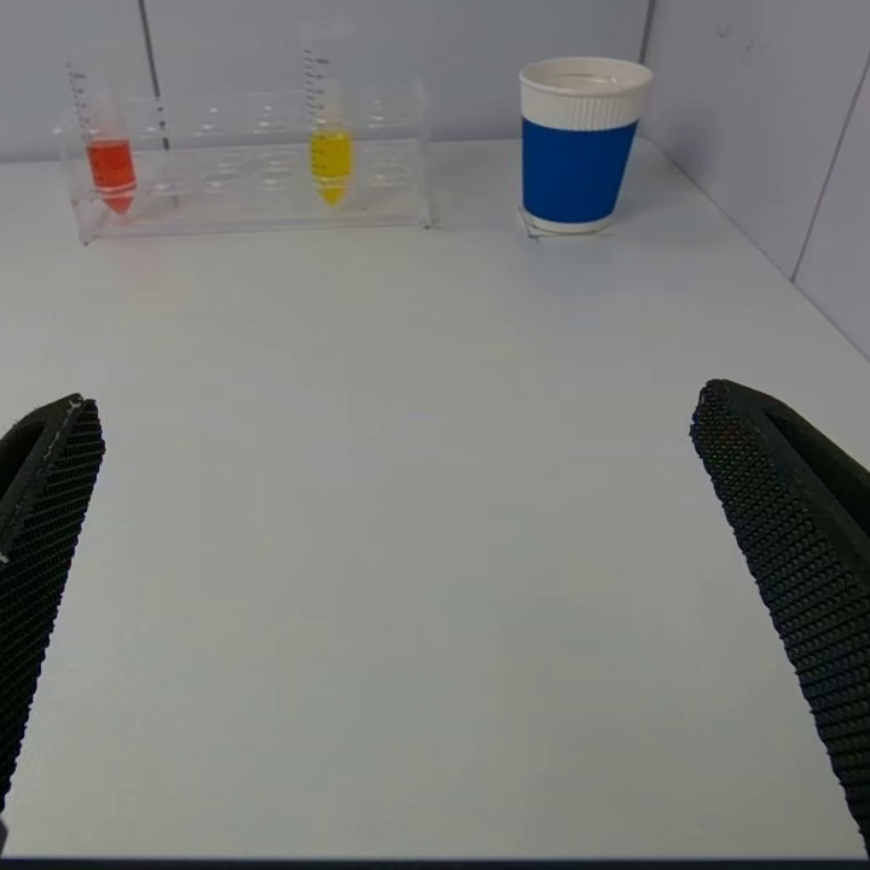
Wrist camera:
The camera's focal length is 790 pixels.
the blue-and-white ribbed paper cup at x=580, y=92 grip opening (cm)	6
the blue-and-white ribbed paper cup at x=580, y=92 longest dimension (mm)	108
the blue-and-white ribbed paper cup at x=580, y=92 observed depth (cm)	44
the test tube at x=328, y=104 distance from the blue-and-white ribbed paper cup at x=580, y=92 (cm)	15
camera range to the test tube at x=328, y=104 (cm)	50
